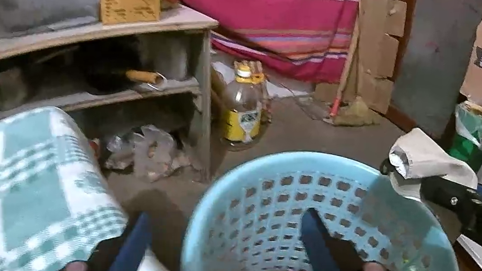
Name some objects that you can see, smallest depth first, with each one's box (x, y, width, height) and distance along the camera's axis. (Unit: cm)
clear plastic bag: [132, 125, 46, 57], 92.8 cm
yellow oil bottle: [222, 63, 40, 87], 106.3 cm
cardboard box: [358, 74, 35, 40], 146.2 cm
cardboard box: [313, 83, 25, 20], 151.9 cm

